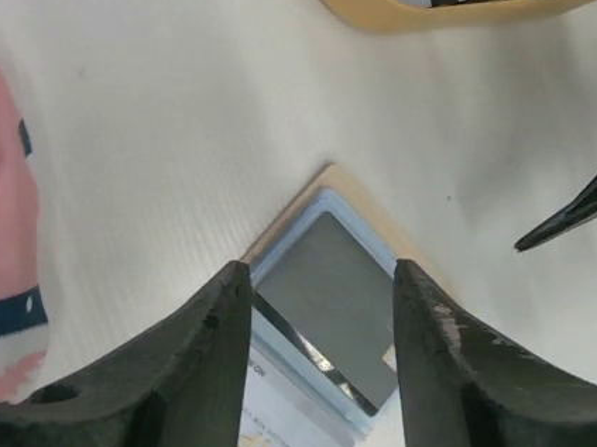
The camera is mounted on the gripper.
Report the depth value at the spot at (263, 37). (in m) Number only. 0.274
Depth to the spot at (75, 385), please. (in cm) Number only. 7.8
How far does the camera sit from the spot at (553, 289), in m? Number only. 0.345
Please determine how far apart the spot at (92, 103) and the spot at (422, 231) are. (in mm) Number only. 167
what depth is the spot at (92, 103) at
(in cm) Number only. 24.5
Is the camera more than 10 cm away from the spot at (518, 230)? Yes.
